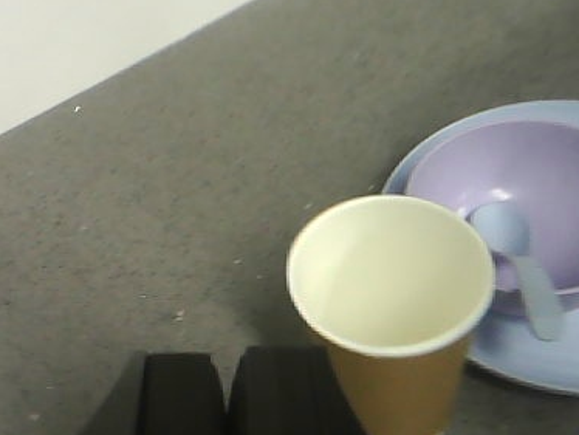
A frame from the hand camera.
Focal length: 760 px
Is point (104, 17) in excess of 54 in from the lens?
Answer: No
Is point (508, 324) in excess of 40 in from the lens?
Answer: No
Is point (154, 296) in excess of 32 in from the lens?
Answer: No
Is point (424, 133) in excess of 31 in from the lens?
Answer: No
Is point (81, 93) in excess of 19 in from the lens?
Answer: Yes
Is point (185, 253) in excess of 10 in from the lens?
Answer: Yes
